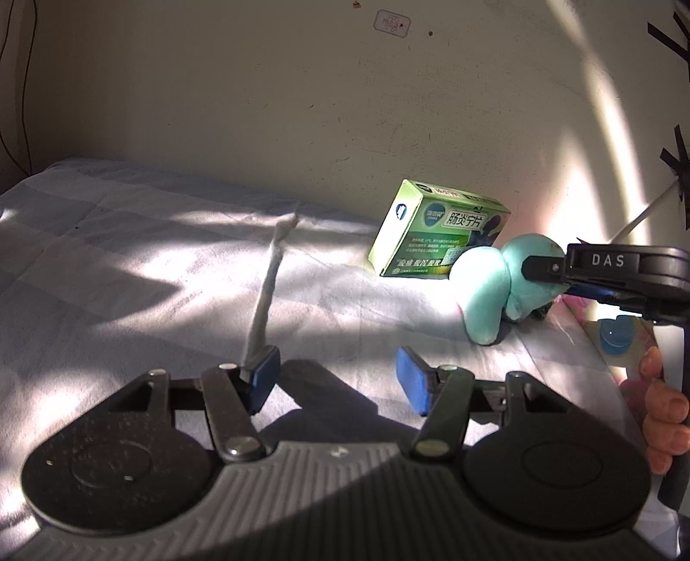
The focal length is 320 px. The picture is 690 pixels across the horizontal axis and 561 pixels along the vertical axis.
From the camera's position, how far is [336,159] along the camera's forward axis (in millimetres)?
329

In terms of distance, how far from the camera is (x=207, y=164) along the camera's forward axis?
33.8 centimetres

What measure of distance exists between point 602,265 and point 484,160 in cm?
20.8

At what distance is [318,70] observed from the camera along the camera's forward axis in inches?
10.69

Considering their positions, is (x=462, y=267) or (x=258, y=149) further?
(x=258, y=149)

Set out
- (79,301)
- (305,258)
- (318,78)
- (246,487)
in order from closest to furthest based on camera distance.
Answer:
(246,487) < (79,301) < (305,258) < (318,78)

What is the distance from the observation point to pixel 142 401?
7.5 centimetres

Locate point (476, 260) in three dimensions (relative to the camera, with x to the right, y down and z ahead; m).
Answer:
(0.106, -0.013, 0.229)

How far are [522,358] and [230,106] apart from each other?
0.366 m

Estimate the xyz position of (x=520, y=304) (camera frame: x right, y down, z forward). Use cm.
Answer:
(13.9, 2.1, 21.4)

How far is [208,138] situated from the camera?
1.047 ft

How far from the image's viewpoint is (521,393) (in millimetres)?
75

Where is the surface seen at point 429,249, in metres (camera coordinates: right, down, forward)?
(0.077, -0.023, 0.256)

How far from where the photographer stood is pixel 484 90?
265 mm

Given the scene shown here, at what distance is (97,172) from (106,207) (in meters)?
0.110

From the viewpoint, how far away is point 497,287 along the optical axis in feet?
0.703

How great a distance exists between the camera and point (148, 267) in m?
0.199

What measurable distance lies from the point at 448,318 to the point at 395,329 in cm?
5.2

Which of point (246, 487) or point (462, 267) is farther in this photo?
point (462, 267)

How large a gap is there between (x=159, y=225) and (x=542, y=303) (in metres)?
0.314

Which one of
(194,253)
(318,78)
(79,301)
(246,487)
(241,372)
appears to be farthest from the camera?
(318,78)

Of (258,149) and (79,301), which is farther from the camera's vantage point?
(258,149)

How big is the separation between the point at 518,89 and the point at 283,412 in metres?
0.359
